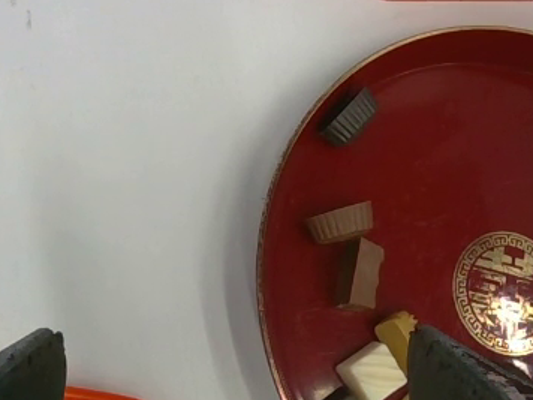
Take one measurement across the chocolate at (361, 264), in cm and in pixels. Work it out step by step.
Physical span: about 3.6 cm
Opposite edges: (353, 308), (366, 239)
Apparent span = sqrt((366 - 353)^2 + (308 - 239)^2) = 70 px
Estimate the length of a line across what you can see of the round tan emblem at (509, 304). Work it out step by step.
Physical span: about 6.9 cm
Opposite edges: (509, 232), (509, 354)
Apparent span = 354 - 232 = 122 px
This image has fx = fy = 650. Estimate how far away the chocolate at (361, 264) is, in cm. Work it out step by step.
Distance = focal length * physical span / apparent span = 650 * 3.6 / 70 = 33.4 cm
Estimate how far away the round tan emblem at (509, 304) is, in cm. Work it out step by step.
Distance = focal length * physical span / apparent span = 650 * 6.9 / 122 = 36.8 cm
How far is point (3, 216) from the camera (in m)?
0.317
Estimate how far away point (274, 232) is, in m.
0.332
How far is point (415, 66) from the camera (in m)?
0.372
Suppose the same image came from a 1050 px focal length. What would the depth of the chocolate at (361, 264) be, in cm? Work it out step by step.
Distance = focal length * physical span / apparent span = 1050 * 3.6 / 70 = 54.0 cm
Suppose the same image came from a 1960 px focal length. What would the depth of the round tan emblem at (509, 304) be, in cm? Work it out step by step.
Distance = focal length * physical span / apparent span = 1960 * 6.9 / 122 = 110.9 cm
